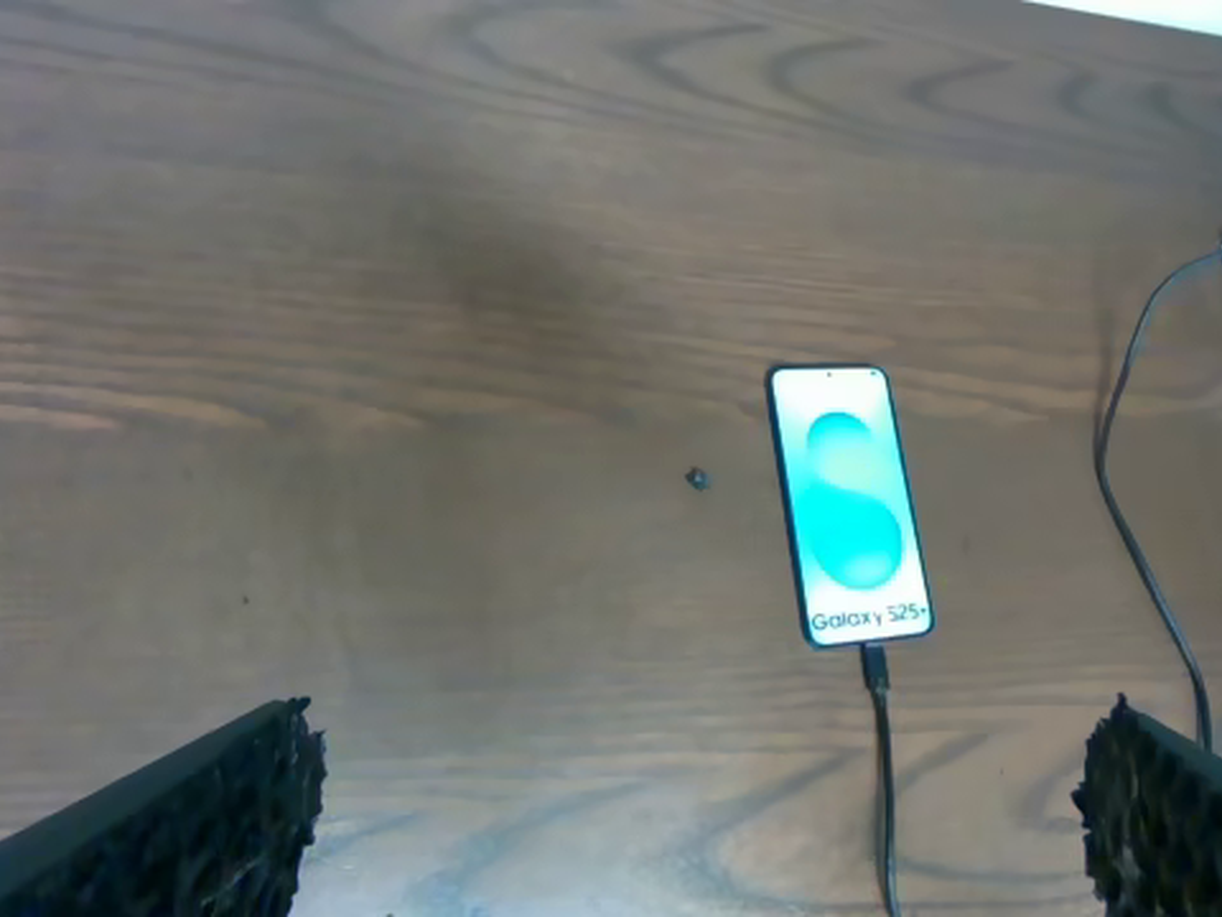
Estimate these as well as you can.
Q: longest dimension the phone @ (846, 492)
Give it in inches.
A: 6.3 inches
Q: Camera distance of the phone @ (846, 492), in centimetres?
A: 46.7 centimetres
